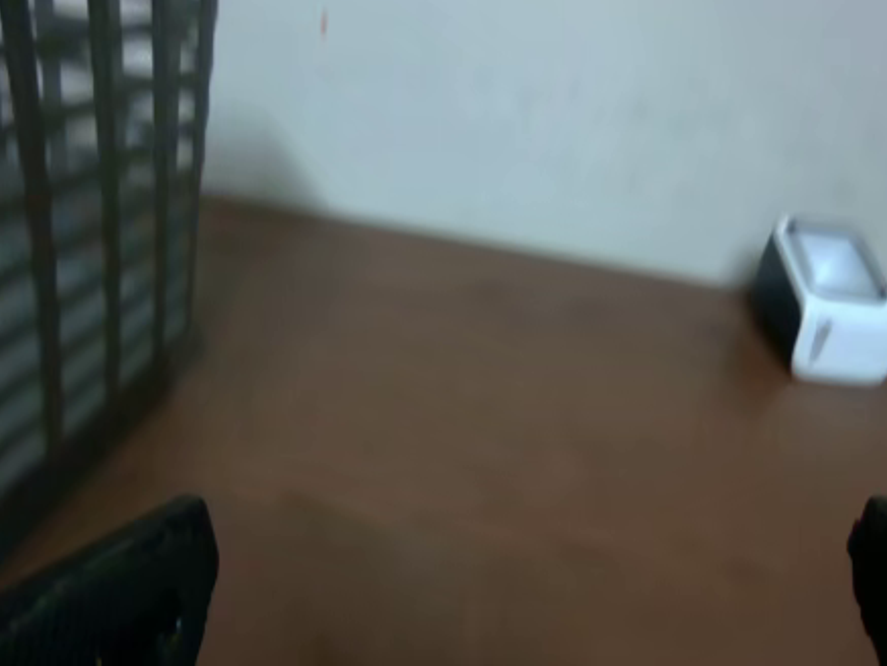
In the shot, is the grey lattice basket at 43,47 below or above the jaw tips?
above

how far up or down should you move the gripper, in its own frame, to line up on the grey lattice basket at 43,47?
up 5.4 centimeters

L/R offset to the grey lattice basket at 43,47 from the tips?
left 15.3 centimeters

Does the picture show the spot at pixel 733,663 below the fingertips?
yes

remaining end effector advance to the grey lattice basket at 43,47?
15.0 centimeters

